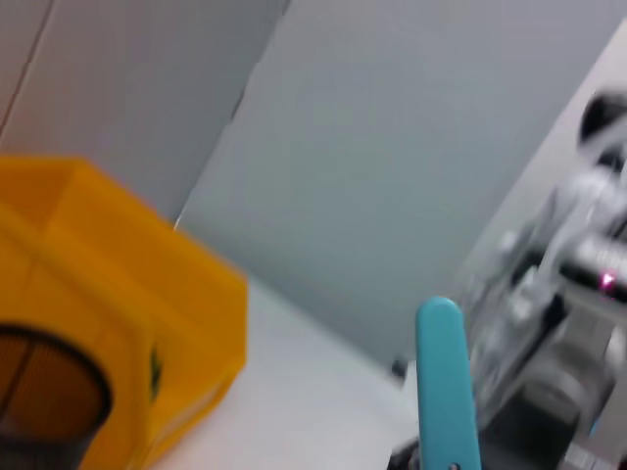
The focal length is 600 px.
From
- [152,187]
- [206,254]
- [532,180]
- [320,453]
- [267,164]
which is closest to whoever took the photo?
[206,254]

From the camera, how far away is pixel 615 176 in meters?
1.88

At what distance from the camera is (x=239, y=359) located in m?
0.48

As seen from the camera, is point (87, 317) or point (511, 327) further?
point (511, 327)

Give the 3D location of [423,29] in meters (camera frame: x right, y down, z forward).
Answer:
(0.152, -0.271, 0.782)

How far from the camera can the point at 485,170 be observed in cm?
84.2

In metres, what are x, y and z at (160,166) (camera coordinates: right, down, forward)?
(-0.179, -0.086, 0.728)

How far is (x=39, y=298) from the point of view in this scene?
1.227 feet

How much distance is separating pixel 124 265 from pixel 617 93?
1.84 meters

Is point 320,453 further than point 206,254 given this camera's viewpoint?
Yes

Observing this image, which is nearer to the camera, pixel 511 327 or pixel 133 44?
pixel 133 44

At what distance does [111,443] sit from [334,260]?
547 mm

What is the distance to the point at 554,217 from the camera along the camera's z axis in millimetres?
1930

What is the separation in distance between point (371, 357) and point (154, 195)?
413 mm

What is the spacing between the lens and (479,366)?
1823 millimetres

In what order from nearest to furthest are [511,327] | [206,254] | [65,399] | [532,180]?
[65,399] → [206,254] → [511,327] → [532,180]

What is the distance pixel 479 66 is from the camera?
795 mm

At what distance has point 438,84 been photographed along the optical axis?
2.633ft

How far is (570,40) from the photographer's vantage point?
78.8 cm

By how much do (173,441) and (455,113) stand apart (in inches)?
23.06

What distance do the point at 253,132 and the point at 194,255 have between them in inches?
15.41

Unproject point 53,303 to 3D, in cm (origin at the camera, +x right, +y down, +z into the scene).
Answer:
(-15.6, 4.1, 37.1)

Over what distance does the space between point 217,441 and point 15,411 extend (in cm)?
19.5
